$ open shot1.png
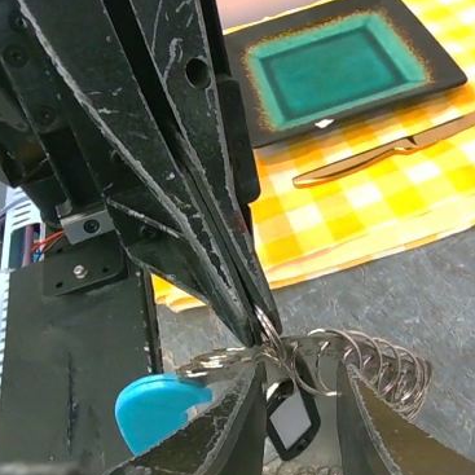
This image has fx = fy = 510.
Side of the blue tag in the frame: left.
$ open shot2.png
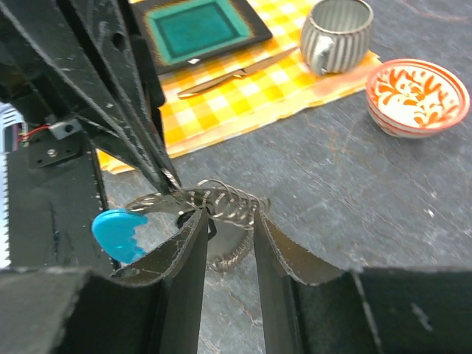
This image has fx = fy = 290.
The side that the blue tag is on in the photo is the left.
